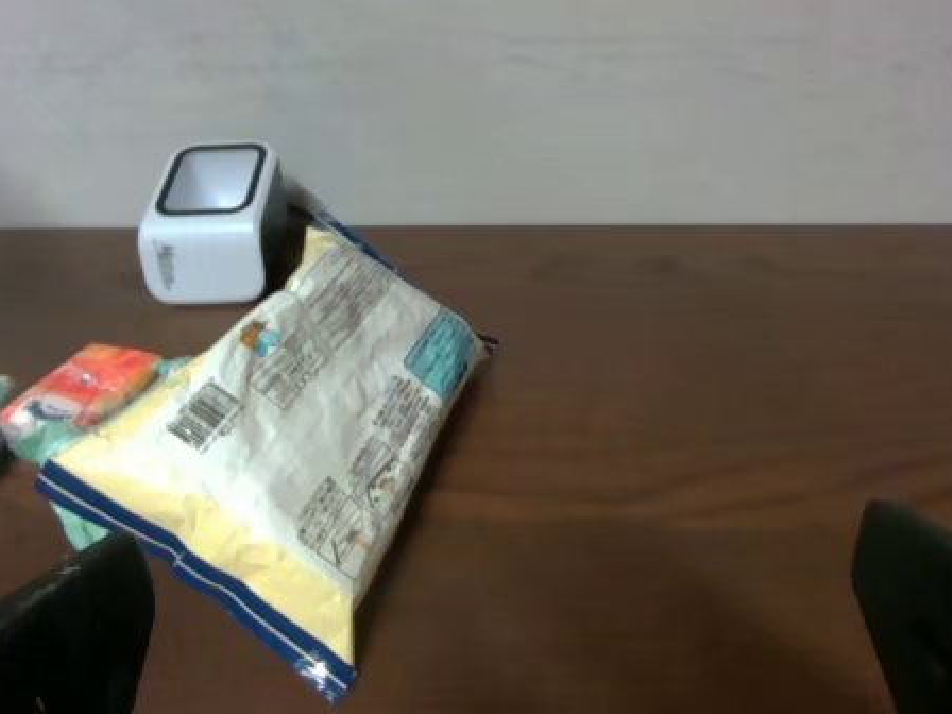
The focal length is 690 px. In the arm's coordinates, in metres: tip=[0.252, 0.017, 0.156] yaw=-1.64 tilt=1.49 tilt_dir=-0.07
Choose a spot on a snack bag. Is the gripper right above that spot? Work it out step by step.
Snack bag: at (251, 468)
Spot straight below the gripper: below the image
Offset right in the image ≈ -0.089 m
Offset up in the image ≈ 0.132 m
Image right, in the arm's axes = (cos(yaw), sin(yaw)) = (cos(-1.64), sin(-1.64)) = (-0.069, -0.998)
Image up, in the arm's axes = (-sin(yaw), cos(yaw)) = (0.998, -0.069)
Move = offset right * image right + offset up * image up = -0.089 * (-0.069, -0.998) + 0.132 * (0.998, -0.069) = (0.138, 0.080) m
Target = tip + move = (0.252, 0.017) + (0.138, 0.080) = (0.390, 0.097) m
Distance to move = sqrt(0.138^2 + 0.080^2) = 0.160 m
Lined up (within 0.02 m)? 0.160 >= 0.02, so no
